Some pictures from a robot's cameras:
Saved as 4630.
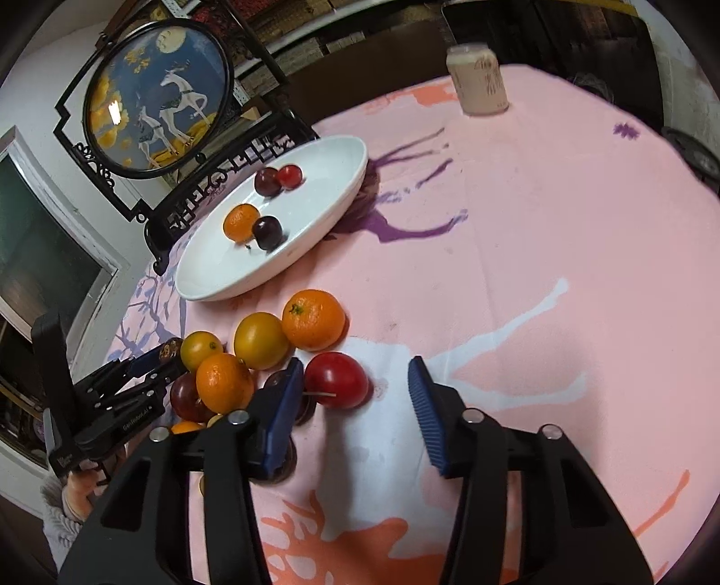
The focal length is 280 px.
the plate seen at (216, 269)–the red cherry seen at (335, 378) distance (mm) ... 233
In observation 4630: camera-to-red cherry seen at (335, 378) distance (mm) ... 125
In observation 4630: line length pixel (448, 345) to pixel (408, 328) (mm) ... 25
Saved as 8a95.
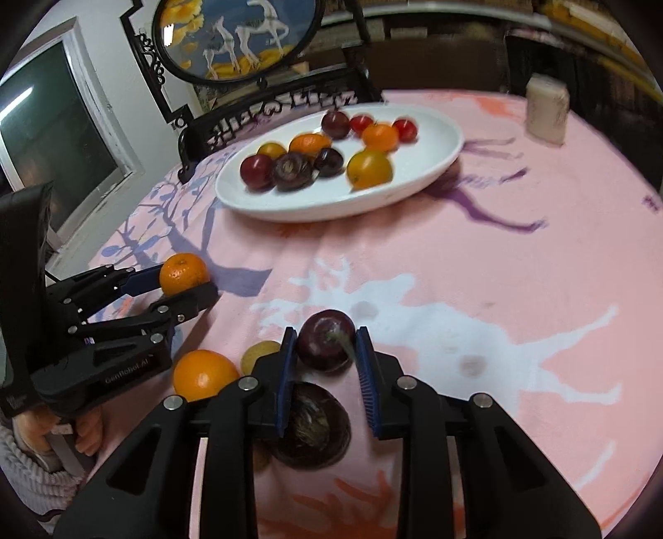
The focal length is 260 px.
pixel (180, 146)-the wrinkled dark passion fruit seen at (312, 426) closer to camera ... wrinkled dark passion fruit seen at (312, 426)
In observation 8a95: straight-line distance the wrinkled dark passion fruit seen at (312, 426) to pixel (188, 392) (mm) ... 66
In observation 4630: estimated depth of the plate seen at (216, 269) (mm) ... 289
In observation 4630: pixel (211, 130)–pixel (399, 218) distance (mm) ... 396
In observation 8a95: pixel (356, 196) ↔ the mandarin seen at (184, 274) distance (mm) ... 129
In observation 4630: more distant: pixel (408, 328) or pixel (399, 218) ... pixel (399, 218)
